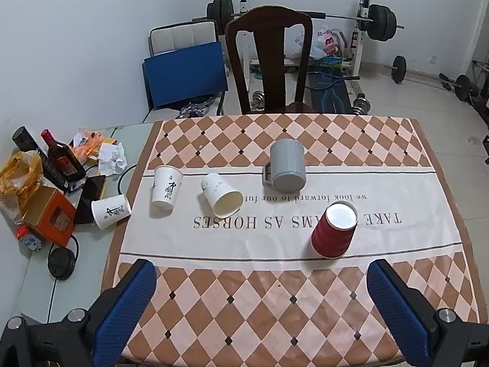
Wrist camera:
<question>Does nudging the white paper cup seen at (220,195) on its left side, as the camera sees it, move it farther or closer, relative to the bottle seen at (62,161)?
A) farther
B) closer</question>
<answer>A</answer>
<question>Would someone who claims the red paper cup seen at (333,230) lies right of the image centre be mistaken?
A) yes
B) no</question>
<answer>B</answer>
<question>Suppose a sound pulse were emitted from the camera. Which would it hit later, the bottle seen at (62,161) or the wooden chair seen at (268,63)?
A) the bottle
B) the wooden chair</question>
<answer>B</answer>
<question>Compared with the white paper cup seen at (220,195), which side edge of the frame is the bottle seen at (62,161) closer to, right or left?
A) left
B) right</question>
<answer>A</answer>
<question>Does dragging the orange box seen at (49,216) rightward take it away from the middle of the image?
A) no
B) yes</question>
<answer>A</answer>
